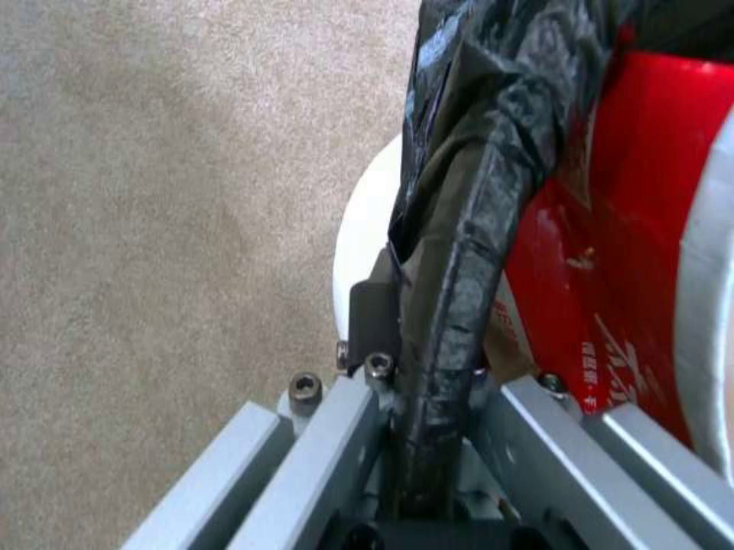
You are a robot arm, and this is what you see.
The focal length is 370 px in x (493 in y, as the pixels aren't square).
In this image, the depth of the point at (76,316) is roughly 36.9 cm.
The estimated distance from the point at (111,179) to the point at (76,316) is 11.7 cm.
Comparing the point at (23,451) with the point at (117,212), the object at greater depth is the point at (117,212).
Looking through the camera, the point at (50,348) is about 35.5 cm away.
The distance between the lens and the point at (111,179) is 40.8 cm.
